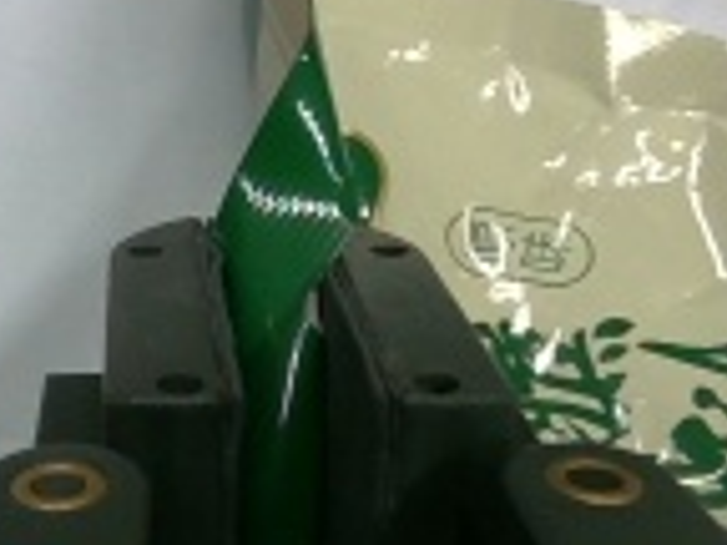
> Is it point (633,47) or point (214,350) that's closer to the camera?
Point (214,350)
> Estimate how far from the lens point (68,310) is. Roughly is fine.
121 mm
> What's the spatial distance between point (522,365) and point (68,310)? Roughly is fine.
50 mm
> So how far away from us is point (199,158) in this picture? Roughly is fine.
133 mm
> Please verify whether the lens is less than 300 mm from point (27,42). Yes or no?
Yes
